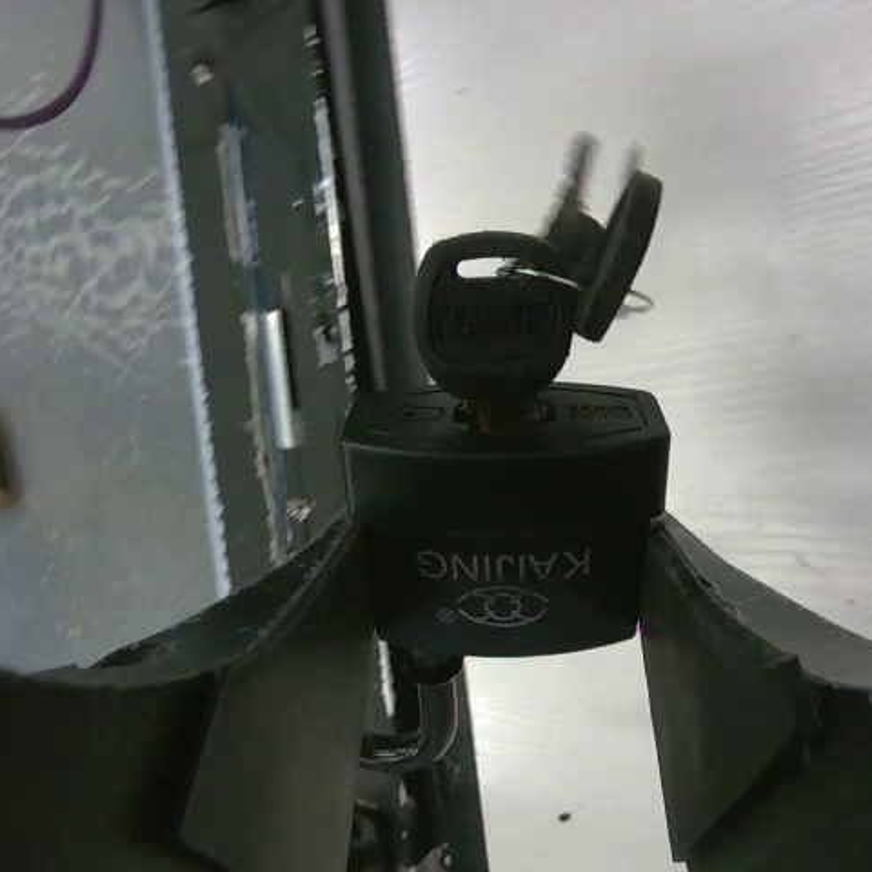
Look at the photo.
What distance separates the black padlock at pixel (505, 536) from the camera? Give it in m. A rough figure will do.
0.12
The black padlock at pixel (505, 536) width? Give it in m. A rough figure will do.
0.05
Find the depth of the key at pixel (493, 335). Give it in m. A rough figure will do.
0.12
